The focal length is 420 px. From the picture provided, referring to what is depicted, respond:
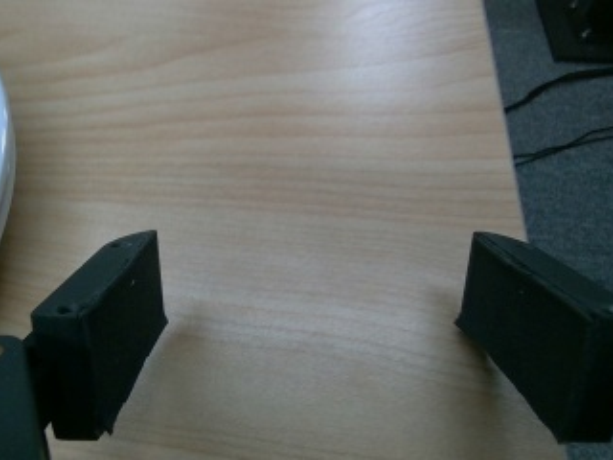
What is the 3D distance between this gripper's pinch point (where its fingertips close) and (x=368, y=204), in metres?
0.027

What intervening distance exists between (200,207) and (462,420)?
0.297 ft

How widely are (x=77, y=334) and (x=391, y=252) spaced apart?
0.084 metres

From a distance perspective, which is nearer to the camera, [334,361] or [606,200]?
[334,361]

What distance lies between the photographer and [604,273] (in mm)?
974

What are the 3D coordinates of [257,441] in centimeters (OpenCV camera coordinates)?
(-1.1, 4.9, 9.5)

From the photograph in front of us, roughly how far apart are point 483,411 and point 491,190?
64mm

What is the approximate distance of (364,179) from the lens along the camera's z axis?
0.132 meters

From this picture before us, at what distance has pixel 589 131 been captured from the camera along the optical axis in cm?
119.0

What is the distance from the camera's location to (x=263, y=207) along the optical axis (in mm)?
127

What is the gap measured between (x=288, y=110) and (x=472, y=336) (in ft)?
0.308

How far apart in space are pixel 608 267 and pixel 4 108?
1161 mm

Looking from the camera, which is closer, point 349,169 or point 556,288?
point 556,288

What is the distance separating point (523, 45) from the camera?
1.385m

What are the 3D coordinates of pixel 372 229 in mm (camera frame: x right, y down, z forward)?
(19, 0, 123)

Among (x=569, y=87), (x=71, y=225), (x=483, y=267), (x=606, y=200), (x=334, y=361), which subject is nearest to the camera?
(x=483, y=267)

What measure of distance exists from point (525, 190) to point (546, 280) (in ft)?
3.783

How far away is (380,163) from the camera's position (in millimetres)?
135

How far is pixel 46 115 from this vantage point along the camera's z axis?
0.149 metres

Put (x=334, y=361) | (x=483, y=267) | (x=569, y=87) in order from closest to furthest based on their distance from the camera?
(x=483, y=267), (x=334, y=361), (x=569, y=87)

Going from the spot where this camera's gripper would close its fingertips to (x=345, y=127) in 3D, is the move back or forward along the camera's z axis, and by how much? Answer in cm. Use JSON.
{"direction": "forward", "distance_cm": 3.1}

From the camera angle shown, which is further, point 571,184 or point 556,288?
point 571,184

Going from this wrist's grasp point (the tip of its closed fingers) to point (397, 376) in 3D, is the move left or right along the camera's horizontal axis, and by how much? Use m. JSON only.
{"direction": "right", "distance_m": 0.021}

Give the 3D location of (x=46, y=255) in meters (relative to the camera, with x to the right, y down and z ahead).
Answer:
(-0.078, 0.008, 0.119)

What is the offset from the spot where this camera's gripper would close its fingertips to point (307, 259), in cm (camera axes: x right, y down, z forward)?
(-0.1, 0.2, 0.6)

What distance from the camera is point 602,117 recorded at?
3.981ft

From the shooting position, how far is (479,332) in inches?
3.62
